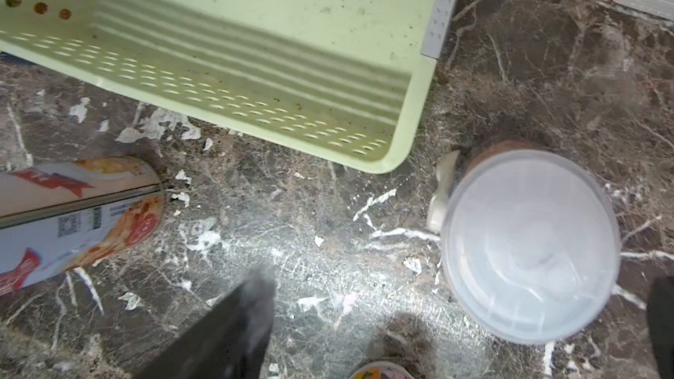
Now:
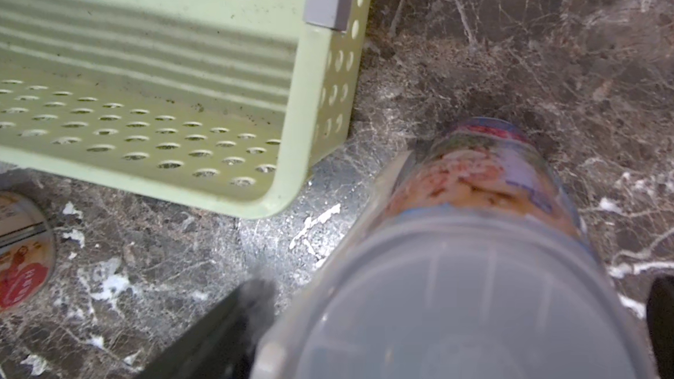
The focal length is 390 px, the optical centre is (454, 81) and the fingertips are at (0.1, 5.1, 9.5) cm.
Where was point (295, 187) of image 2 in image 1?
[404, 156]
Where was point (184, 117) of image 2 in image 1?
[289, 111]
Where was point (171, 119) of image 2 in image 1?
[282, 111]
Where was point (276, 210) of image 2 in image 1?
[389, 168]
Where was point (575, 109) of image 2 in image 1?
[574, 134]
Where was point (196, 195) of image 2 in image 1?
[331, 152]
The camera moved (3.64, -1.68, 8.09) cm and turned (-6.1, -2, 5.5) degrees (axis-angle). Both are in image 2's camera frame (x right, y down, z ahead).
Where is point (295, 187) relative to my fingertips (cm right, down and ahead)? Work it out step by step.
Match in image 1: (404, 156)
Lens distortion: small
Corrected for the turn = (404, 156) rotated by (6.1, 2, -5.5) degrees = (424, 117)
Parallax in x = 424 - 295 = 129 px
Pixels from centre = 424 - 454 = -30 px
Depth = (focal length * move right - pixels from centre * move ahead) / parallax = (390 * 3.64 - (-30) * 8.09) / 129 = (1419.6 - (-242.7)) / 129 = 1662.3 / 129 = 12.9 cm
Right of the camera ~ -5.3 cm
Down from the camera ~ 3.3 cm
From the fingertips = (right, down, depth) - fingertips = (-5.3, 3.3, 12.9) - (0.1, 5.1, 9.5) = (-5.4, -1.8, 3.4) cm
Would closing now pinch that exact spot? no
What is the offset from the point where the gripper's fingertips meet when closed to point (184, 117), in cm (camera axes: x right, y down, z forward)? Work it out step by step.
Match in image 1: (289, 111)
Lens distortion: small
Corrected for the turn = (289, 111) rotated by (6.1, 2, -5.5) degrees = (307, 84)
Parallax in x = 307 - 184 = 123 px
Pixels from centre = 307 - 454 = -147 px
Depth = (focal length * move right - pixels from centre * move ahead) / parallax = (390 * 3.64 - (-147) * 8.09) / 123 = (1419.6 - (-1189.23)) / 123 = 2608.83 / 123 = 21.2 cm
Right of the camera ~ -14.7 cm
Down from the camera ~ 1.8 cm
From the fingertips = (right, down, depth) - fingertips = (-14.7, 1.8, 21.2) - (0.1, 5.1, 9.5) = (-14.8, -3.3, 11.7) cm
Would closing now pinch that exact spot? no
